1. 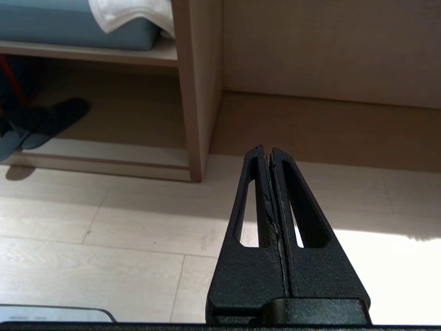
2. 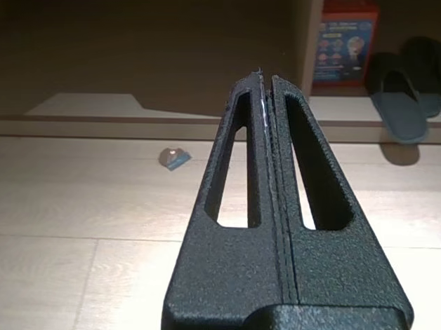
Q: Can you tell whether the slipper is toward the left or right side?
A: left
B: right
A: B: right
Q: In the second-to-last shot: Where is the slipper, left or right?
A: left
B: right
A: A: left
